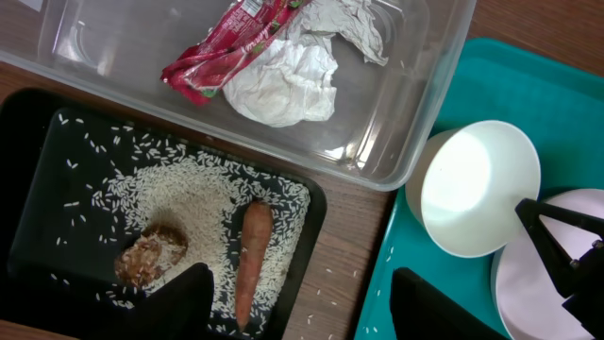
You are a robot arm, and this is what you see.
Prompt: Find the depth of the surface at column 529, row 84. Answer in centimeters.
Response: roughly 31.3 centimeters

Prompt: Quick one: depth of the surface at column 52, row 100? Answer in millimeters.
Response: roughly 273 millimeters

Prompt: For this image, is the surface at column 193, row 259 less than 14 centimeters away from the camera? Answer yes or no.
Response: no

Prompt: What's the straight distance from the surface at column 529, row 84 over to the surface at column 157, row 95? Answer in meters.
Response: roughly 0.370 meters

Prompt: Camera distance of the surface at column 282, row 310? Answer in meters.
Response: roughly 0.302 meters

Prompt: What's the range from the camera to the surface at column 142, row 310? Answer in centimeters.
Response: roughly 6.4 centimeters

